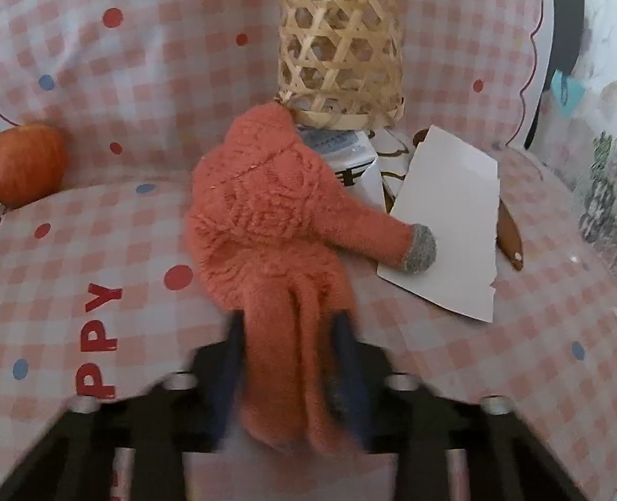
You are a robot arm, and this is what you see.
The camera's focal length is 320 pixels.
Depth comparison between the white paper seen at (448, 224) and the crumpled packet seen at (348, 156): which is farther?
a: the white paper b: the crumpled packet
a

Relative to the camera, is the upturned woven basket seen at (340, 24) nearer than the apple seen at (23, 163)?
a: No b: Yes
b

Need depth of the spot at (257, 52) from the camera.
a: 3.9 inches b: 8.1 inches c: 1.9 inches d: 0.9 inches
b

Can you estimate how far the upturned woven basket seen at (340, 24) is from the apple seen at (23, 163)?
a: 9.4 inches b: 6.7 inches c: 13.2 inches d: 4.7 inches
a

depth of the orange knit glove seen at (275, 219)
a: 5.9 inches b: 3.2 inches c: 1.7 inches d: 11.1 inches
a

Does the spot at (86, 231) or the spot at (53, 410) sit farther from the camera?
a: the spot at (53, 410) b: the spot at (86, 231)
b

depth from camera for the spot at (521, 173)
a: 11.3 inches b: 24.7 inches c: 117.3 inches d: 53.8 inches
a

